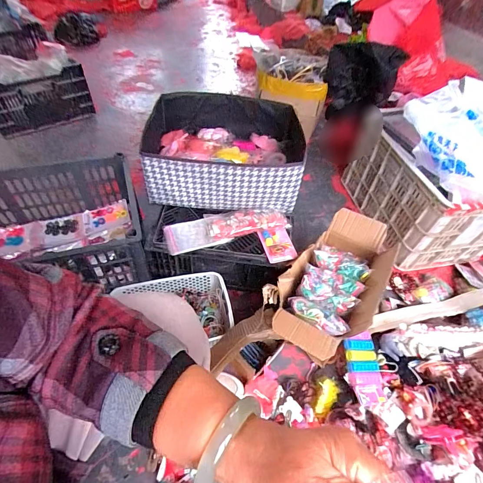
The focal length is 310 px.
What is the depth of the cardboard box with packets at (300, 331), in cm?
74.2
